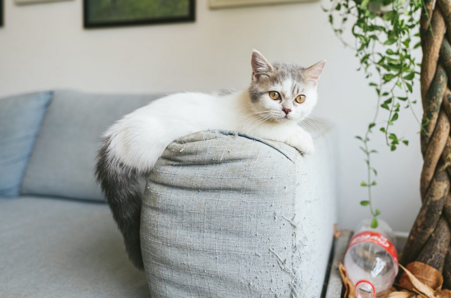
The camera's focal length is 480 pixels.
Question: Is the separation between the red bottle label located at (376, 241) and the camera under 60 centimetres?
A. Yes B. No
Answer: B. No

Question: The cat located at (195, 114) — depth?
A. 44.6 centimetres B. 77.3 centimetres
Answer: B. 77.3 centimetres

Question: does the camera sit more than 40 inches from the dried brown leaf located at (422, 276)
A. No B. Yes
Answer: A. No

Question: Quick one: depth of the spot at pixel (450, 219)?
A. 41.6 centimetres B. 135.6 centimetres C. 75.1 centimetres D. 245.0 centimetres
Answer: C. 75.1 centimetres

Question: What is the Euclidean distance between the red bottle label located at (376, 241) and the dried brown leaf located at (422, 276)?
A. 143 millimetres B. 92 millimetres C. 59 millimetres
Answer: B. 92 millimetres

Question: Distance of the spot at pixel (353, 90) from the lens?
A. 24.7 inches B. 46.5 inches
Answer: B. 46.5 inches

